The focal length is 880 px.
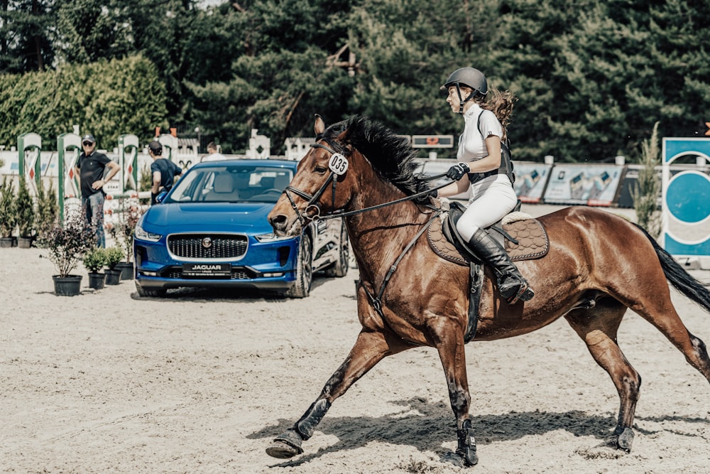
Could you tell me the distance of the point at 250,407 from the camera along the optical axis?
6723mm

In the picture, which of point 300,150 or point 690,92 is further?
point 690,92

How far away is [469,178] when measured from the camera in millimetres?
5930

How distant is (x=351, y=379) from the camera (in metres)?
5.56

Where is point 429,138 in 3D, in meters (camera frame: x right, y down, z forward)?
(3.22, -4.21, 37.78)

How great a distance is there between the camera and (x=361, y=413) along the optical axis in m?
6.58

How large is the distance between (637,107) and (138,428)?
40.0m

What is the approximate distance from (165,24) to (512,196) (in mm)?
56233

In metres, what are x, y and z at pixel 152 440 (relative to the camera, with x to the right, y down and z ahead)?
(-1.34, 1.34, 5.82)

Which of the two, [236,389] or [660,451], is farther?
[236,389]

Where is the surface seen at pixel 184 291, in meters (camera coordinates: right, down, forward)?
(-2.55, 0.81, 13.20)

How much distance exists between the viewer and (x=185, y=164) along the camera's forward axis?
23.1 metres

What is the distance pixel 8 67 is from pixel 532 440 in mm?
71398

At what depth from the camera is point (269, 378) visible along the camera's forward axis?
7.75 m

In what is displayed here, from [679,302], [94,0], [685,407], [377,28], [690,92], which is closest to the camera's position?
[685,407]

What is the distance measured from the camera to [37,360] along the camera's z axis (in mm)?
8297

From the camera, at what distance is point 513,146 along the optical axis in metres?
48.8

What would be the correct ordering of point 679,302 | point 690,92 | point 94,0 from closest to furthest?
point 679,302 < point 690,92 < point 94,0

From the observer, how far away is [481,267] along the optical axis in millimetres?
5668

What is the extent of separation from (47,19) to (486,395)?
67389 millimetres

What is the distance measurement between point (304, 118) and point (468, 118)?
169 ft

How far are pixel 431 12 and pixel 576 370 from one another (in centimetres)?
4410

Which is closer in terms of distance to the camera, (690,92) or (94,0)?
(690,92)
